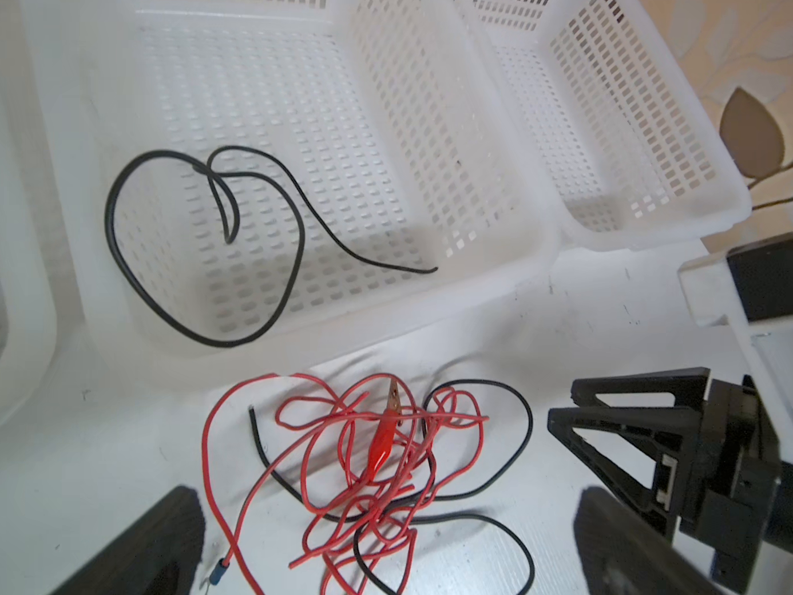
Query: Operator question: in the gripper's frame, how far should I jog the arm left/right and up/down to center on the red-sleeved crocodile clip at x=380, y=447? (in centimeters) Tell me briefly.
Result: Move the gripper 0.4 centimeters left and 10.4 centimeters down.
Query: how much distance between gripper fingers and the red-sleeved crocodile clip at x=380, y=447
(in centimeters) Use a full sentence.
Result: The distance from the fingertips to the red-sleeved crocodile clip at x=380, y=447 is 15.5 centimeters.
